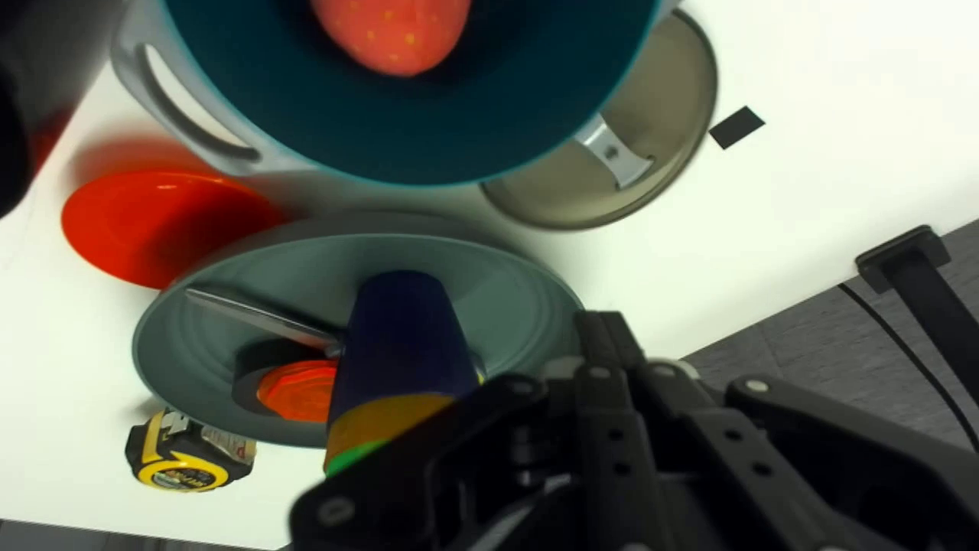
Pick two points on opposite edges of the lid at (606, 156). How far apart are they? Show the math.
Real span ≈ 11.5 cm
Edges: (530, 225), (715, 60)
Span in the image = √((715 − 530)² + (225 − 60)²) = 248 px
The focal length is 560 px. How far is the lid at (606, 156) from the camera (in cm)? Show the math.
Distance = focal length × real span ÷ span in the image = 560 × 11.5 ÷ 248 = 26.0 cm
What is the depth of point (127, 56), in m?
0.130
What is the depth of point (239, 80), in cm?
14.5
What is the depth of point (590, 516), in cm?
7.6
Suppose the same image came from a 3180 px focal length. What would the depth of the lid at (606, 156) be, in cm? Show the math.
Distance = focal length × real span ÷ span in the image = 3180 × 11.5 ÷ 248 = 147.5 cm
